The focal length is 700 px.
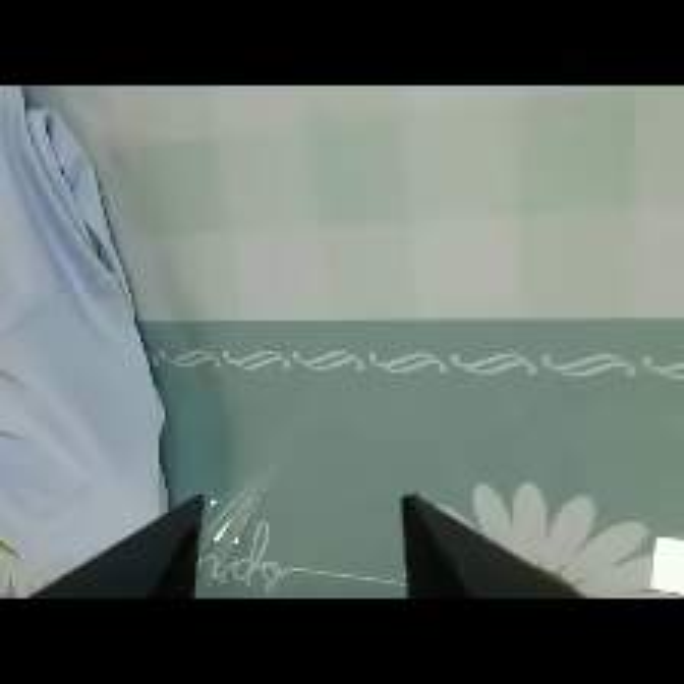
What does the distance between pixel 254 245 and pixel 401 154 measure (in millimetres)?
74

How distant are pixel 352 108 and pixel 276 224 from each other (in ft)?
0.183

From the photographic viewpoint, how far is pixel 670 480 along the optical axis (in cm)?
27.2

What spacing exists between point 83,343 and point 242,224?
0.100 meters

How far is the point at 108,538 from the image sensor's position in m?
0.391

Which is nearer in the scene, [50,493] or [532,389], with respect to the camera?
[532,389]

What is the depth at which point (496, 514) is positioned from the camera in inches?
12.03

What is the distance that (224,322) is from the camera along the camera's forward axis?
12.73 inches

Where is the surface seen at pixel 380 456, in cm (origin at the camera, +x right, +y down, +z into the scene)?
(3.8, 3.4, 31.8)

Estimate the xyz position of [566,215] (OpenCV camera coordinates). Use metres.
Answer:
(0.098, -0.061, 0.256)

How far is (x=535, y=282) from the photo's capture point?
26.6 cm

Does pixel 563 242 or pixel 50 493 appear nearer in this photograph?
pixel 563 242

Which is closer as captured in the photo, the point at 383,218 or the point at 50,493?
the point at 383,218

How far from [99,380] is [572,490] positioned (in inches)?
8.70

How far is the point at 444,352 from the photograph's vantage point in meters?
0.290

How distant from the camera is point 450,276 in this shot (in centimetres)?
27.8

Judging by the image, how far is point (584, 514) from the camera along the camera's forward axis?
28.9 centimetres

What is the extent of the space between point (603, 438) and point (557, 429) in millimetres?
17

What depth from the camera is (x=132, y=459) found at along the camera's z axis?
0.361 metres

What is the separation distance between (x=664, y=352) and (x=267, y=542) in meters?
0.205

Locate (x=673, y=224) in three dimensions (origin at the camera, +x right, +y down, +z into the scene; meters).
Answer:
(0.131, -0.055, 0.245)
